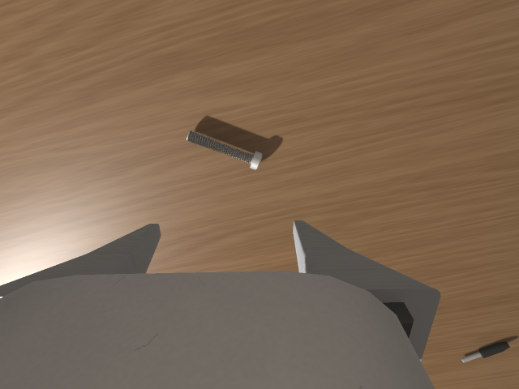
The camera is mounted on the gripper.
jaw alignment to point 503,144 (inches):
right by 7, up by 0
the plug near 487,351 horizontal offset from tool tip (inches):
right by 9
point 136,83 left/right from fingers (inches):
left by 3
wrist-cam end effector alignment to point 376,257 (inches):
right by 4, down by 3
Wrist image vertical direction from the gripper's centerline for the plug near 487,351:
down
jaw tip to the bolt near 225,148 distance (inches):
4
